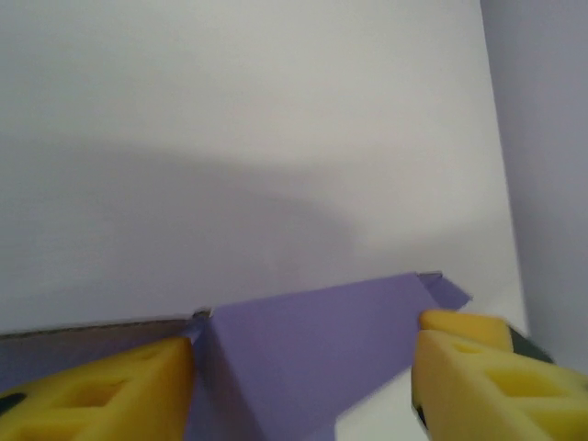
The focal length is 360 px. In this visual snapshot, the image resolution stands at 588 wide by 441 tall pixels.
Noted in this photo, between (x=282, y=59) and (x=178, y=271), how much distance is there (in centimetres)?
17.4

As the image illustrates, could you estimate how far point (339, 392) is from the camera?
10.3 centimetres

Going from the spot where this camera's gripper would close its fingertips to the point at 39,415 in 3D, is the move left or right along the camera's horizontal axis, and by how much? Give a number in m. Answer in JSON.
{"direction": "left", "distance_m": 0.044}

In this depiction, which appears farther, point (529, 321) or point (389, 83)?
point (529, 321)

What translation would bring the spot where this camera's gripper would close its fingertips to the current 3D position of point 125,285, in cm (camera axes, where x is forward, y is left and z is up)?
(9.0, 8.7, 0.2)

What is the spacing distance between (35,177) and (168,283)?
0.081 meters

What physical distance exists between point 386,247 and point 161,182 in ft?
0.732

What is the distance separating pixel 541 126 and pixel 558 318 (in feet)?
0.990

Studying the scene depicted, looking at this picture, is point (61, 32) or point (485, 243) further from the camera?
point (485, 243)

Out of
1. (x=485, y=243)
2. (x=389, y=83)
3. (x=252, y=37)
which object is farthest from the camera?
(x=485, y=243)

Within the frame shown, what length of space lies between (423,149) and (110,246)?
34.8 cm

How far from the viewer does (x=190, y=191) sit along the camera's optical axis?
21.1 cm

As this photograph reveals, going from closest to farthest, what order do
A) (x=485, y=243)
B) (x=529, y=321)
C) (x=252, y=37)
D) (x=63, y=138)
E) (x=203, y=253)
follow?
(x=63, y=138) → (x=203, y=253) → (x=252, y=37) → (x=485, y=243) → (x=529, y=321)

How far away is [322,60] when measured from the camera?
0.302 metres

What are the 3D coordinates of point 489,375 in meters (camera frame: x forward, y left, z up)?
(0.069, -0.038, -0.030)

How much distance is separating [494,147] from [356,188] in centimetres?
38.7

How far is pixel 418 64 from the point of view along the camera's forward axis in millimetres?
420

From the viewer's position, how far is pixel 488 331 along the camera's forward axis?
0.119 m

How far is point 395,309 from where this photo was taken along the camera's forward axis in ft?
0.487

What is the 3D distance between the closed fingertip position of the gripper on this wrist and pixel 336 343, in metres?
0.026

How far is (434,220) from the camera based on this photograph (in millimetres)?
416

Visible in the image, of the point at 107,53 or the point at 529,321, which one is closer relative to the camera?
the point at 107,53

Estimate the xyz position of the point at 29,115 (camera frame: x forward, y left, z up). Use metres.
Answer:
(0.161, 0.118, 0.047)

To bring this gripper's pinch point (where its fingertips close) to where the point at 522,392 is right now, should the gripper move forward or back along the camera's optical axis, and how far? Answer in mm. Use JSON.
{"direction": "back", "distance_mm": 22}

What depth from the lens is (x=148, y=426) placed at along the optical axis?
69mm

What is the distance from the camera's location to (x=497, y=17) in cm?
58.9

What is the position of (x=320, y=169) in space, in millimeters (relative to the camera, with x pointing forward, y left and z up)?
(290, -23, 41)
